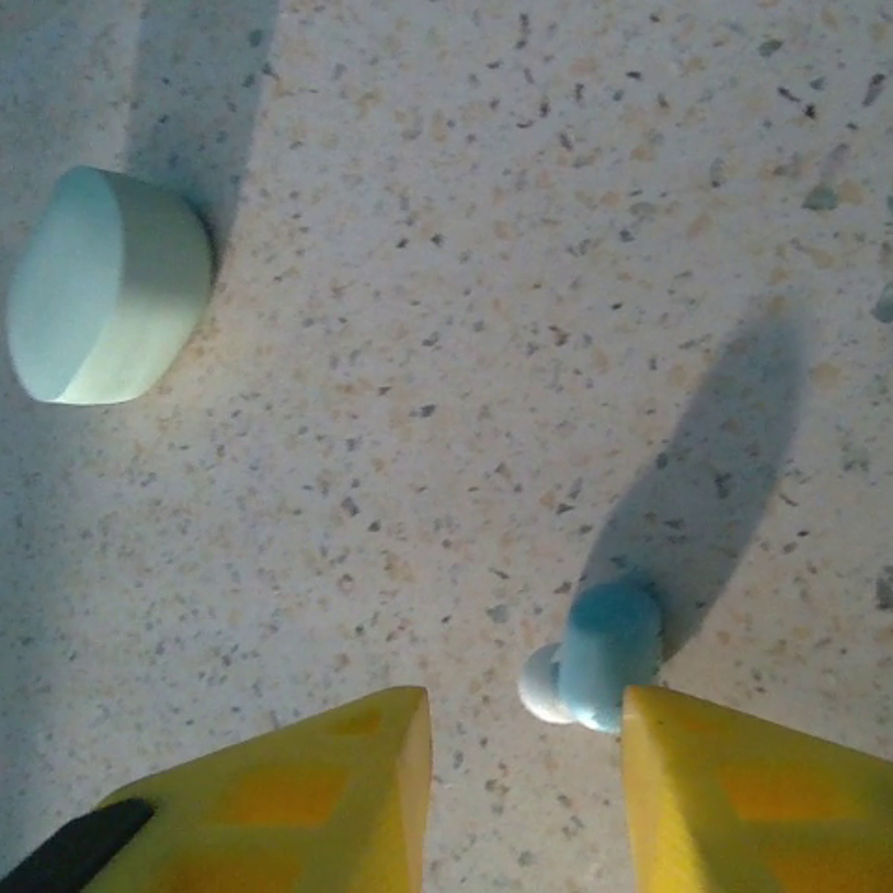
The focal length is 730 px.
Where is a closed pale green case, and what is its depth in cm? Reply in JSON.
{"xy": [105, 283], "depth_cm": 15.2}
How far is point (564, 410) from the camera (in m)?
0.120
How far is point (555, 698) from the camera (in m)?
0.111
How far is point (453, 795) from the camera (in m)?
0.136
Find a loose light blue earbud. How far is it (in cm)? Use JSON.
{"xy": [596, 655], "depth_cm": 10.3}
